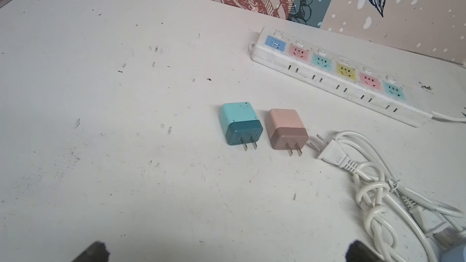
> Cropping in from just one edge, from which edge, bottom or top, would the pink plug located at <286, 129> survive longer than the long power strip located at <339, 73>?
top
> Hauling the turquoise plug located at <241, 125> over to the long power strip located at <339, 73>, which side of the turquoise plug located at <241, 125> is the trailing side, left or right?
left
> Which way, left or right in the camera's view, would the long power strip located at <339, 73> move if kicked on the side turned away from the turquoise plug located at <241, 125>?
left
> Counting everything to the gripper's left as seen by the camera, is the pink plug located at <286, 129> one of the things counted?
no
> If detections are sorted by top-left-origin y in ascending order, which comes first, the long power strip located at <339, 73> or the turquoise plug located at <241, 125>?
the long power strip
